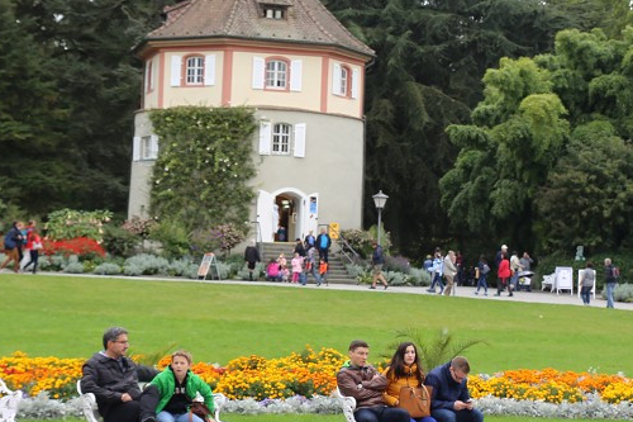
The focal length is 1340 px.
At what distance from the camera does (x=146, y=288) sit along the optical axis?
1275 inches

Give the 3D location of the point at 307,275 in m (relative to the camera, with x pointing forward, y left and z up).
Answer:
(40.94, 0.29, -1.97)

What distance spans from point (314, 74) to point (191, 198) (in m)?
6.36

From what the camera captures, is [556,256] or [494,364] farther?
[556,256]

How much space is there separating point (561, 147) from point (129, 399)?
36468mm

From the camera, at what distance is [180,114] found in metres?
47.6

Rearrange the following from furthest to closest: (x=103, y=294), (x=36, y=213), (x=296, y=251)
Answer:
(x=36, y=213)
(x=296, y=251)
(x=103, y=294)

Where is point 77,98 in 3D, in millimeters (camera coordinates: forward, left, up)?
(53526, 9506, 4489)

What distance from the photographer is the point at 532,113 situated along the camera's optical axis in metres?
46.6

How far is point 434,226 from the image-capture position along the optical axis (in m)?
57.0

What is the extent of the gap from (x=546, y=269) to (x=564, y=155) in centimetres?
406

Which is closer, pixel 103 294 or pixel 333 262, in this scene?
pixel 103 294

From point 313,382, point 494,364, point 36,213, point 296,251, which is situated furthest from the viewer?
point 36,213

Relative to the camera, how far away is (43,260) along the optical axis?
38.3 meters

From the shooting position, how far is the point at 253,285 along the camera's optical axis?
35230mm

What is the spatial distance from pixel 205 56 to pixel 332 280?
10.8 m

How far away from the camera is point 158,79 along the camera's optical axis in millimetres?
48948

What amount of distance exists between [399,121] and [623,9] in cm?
2096

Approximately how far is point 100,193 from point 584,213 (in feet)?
61.9

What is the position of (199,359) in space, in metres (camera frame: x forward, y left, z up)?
(20.29, 1.77, -2.24)

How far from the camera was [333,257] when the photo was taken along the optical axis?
145 ft

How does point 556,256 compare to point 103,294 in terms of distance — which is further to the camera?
point 556,256

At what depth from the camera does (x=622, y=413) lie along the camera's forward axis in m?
16.6
